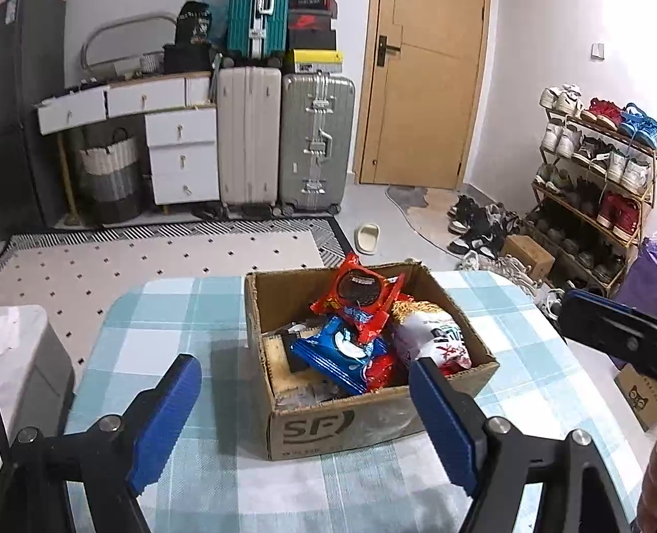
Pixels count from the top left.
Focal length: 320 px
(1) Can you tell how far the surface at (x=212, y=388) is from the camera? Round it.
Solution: 35 cm
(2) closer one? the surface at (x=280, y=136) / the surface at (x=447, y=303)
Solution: the surface at (x=447, y=303)
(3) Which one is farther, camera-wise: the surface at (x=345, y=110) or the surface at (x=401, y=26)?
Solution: the surface at (x=401, y=26)
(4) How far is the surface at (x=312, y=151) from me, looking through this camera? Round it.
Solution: 190 cm
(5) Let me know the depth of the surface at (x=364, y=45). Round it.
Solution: 211 cm
